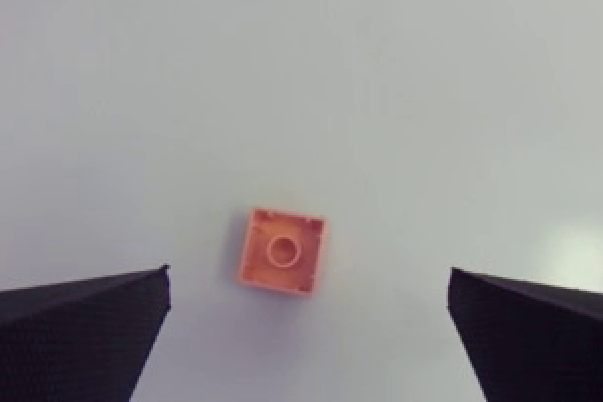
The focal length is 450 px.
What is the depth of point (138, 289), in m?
0.098
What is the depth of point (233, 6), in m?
0.237
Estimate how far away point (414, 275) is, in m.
0.190
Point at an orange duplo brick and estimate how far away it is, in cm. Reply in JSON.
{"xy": [281, 235], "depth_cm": 17.9}
